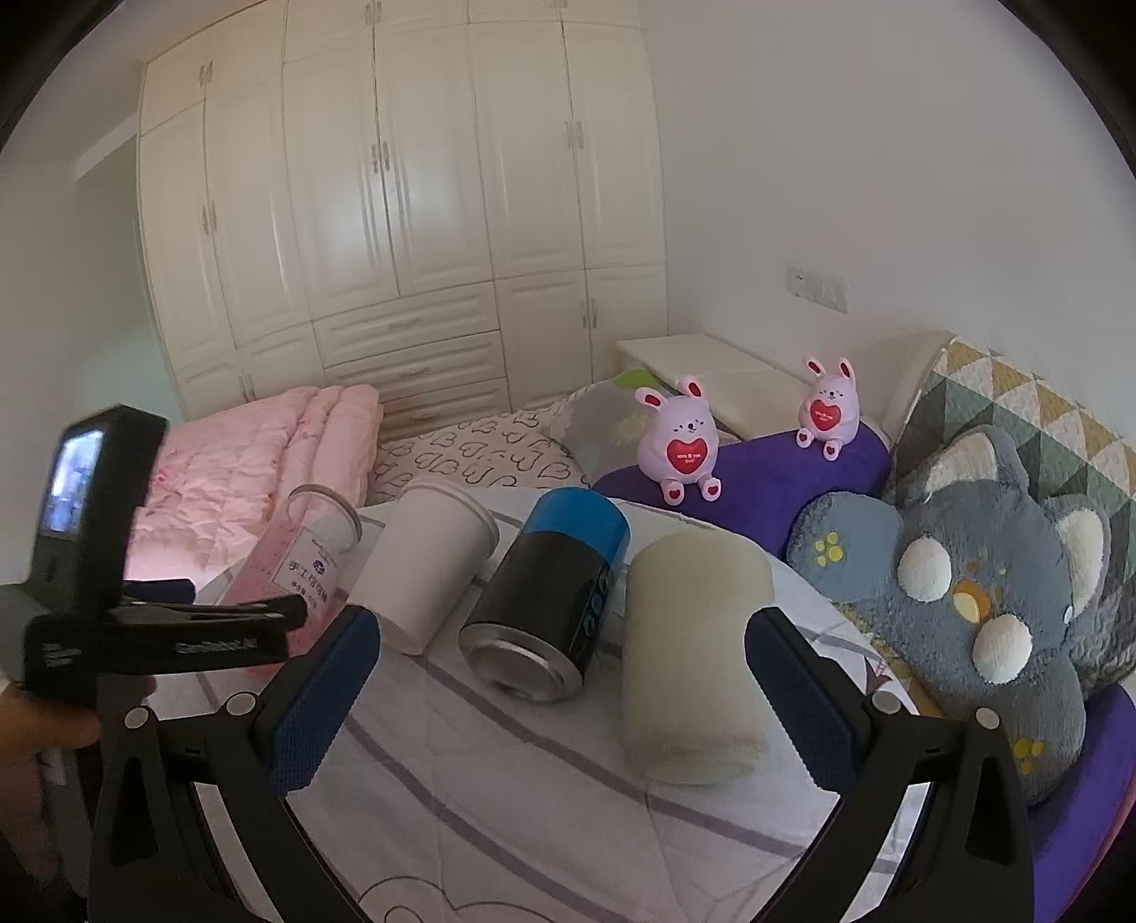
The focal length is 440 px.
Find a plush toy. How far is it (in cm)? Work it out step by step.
Position in the image: (680, 444)
Endpoints: (674, 396), (681, 502)
Size in the image = sqrt((681 - 674)^2 + (502 - 396)^2) = 106 px
Real size ≈ 14.3 cm
Depth = focal length * real size / size in the image = 440 * 14.3 / 106 = 59.4 cm
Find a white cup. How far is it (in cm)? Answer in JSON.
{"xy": [435, 539], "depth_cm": 24.4}
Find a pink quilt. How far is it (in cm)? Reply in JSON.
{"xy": [226, 469], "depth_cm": 83.4}
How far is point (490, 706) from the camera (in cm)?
20.9
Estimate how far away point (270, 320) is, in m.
1.460
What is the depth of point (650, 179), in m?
1.568
